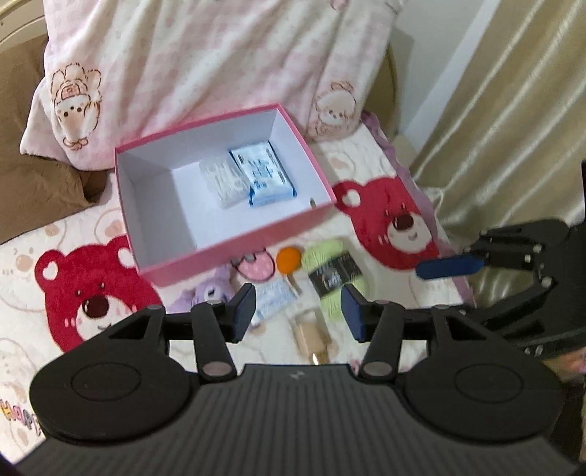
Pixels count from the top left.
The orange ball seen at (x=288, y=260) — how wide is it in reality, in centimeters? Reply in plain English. Width-wise, the orange ball seen at (x=288, y=260) comes in at 3.9 cm.
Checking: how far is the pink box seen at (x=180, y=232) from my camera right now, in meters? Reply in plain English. The pink box seen at (x=180, y=232) lies at roughly 0.421 m from the camera.
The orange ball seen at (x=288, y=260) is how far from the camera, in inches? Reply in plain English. The z-distance from the camera to the orange ball seen at (x=288, y=260) is 16.3 in.
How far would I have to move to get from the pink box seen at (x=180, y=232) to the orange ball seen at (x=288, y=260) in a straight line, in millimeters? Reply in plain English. The distance of the pink box seen at (x=180, y=232) from the orange ball seen at (x=288, y=260) is about 183 mm.
